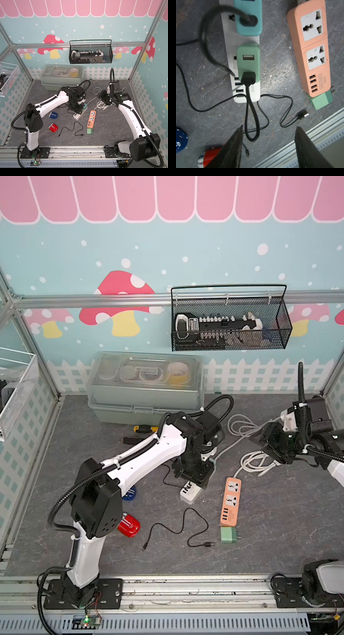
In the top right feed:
The lateral and vertical move bringing the gripper in line with the green adapter at (248,63) is 2 cm left and 6 cm up.
The axial distance from the jaws to the green adapter at (248,63) is 4 cm.
The horizontal offset in the image from the tool tip to the white power strip at (256,94) is 2 cm left.
In camera coordinates, the white power strip at (256,94) has a depth of 17 cm.
